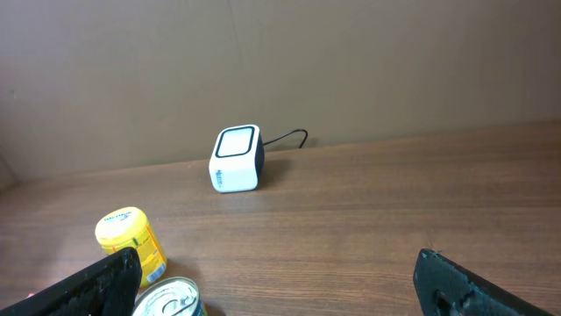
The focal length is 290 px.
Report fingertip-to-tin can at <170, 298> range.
25.5 cm.
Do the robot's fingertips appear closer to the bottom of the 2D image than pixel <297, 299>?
No.
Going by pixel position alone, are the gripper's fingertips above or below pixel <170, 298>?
Above.
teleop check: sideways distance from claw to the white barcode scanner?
Left: 7.5 cm.
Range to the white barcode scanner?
52.6 cm.
